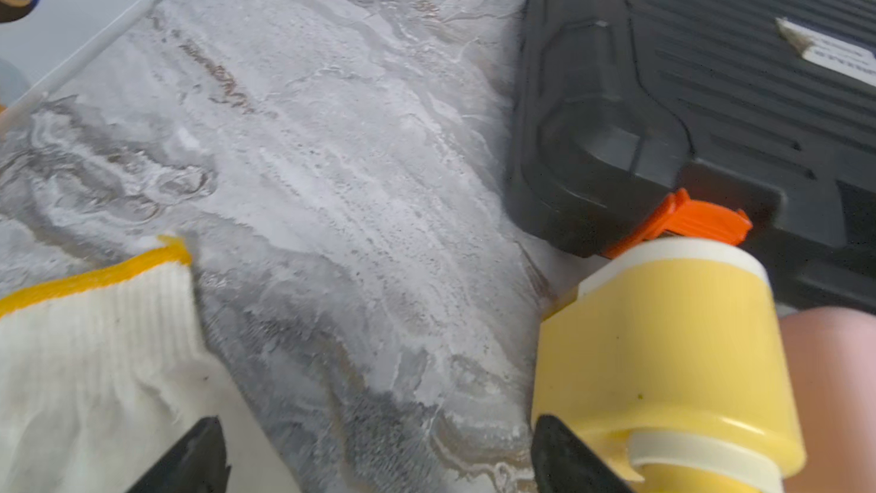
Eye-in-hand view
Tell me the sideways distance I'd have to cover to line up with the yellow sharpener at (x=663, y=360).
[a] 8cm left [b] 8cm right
b
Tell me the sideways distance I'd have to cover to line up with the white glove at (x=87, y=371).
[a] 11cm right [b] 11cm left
b
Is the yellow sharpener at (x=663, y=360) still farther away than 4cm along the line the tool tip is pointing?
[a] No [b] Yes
a
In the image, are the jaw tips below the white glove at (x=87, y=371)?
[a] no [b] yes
b
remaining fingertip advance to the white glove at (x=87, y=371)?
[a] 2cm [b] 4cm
b
